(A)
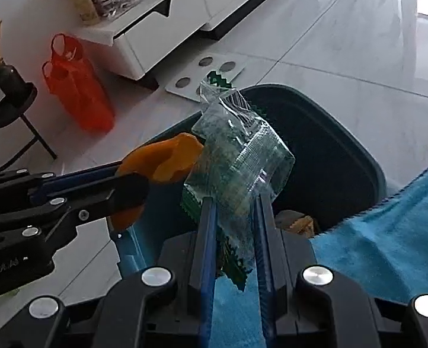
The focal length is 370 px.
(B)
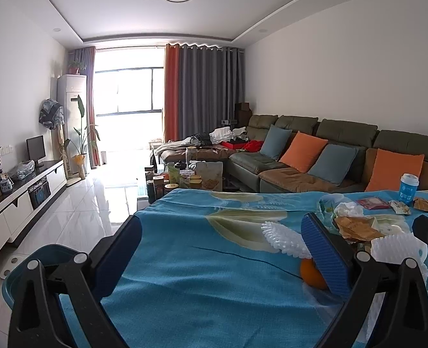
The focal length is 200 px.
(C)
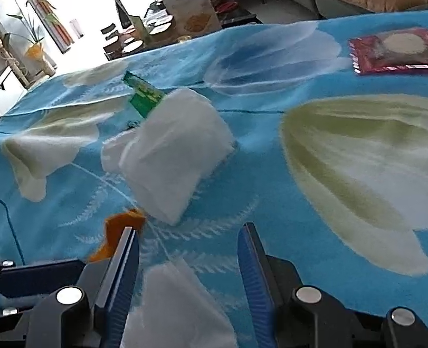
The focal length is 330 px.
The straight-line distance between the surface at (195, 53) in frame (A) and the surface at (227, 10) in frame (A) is 25.6 cm.
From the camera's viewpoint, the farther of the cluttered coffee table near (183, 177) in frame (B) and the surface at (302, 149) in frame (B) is the surface at (302, 149) in frame (B).
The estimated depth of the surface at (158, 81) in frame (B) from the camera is 322.2 cm.
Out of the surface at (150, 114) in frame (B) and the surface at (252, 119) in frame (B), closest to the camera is the surface at (252, 119) in frame (B).
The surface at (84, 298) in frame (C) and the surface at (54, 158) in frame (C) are 19.9 cm apart.
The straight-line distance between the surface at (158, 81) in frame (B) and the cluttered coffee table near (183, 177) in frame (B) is 279.5 cm.
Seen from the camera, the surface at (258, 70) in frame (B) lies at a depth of 286.3 cm.
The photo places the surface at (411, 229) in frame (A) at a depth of 13.6 cm.
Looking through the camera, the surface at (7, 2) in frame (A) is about 113.6 cm away.
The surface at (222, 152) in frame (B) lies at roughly 230.3 cm from the camera.
